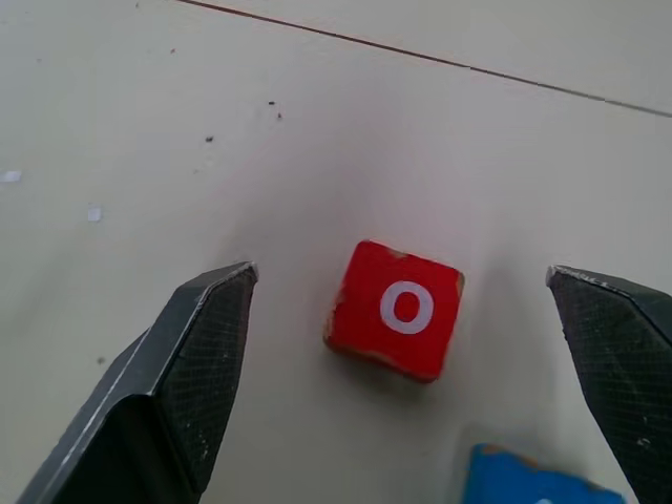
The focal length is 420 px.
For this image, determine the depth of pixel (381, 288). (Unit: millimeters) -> 106 millimeters
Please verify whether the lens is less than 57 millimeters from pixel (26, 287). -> no
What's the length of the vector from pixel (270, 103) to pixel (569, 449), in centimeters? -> 13.3 centimeters
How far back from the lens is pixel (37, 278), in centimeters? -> 11.3 centimeters
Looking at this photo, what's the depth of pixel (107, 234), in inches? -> 4.7 inches
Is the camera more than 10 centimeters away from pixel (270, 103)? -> yes
